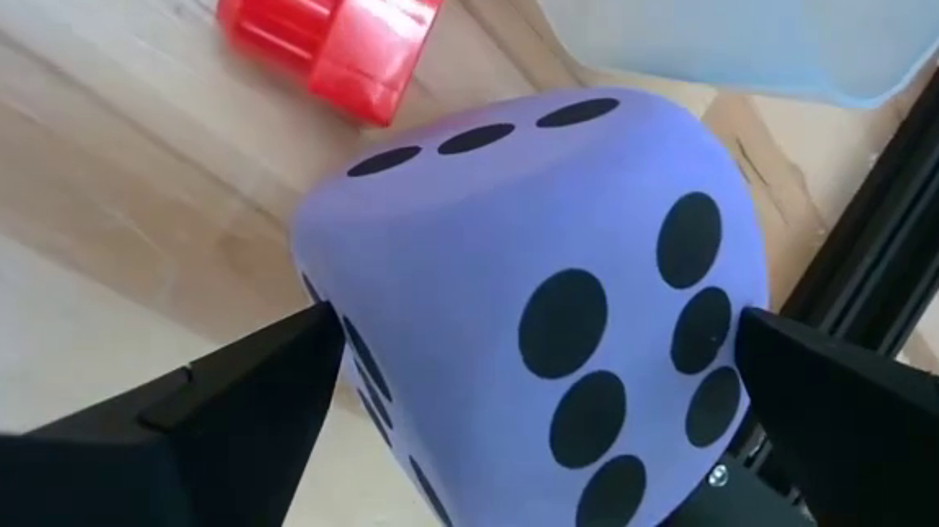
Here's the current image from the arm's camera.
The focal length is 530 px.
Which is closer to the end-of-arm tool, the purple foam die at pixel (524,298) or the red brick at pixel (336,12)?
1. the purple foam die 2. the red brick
1.
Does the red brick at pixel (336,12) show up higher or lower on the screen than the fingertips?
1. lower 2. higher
2.
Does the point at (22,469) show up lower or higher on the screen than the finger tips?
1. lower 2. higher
1.
